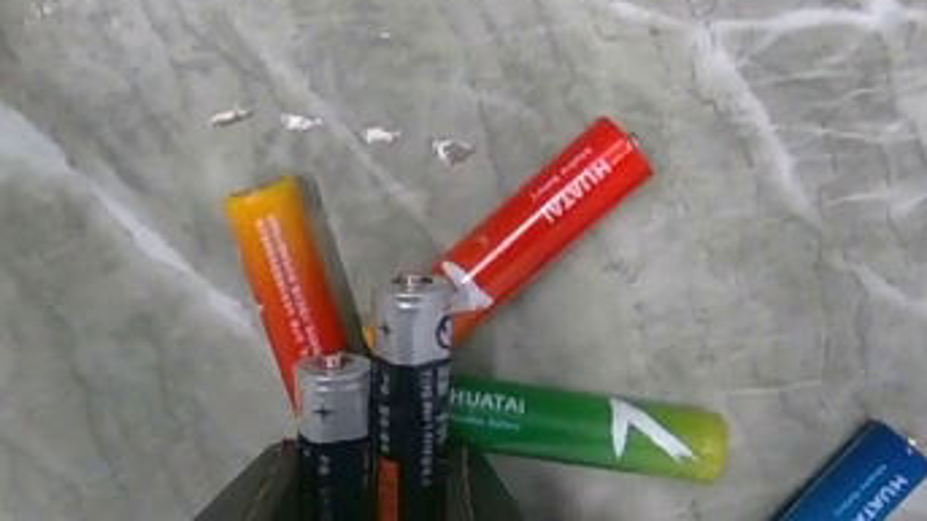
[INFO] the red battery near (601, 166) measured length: 3.0 cm
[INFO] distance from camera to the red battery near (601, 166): 13.5 cm
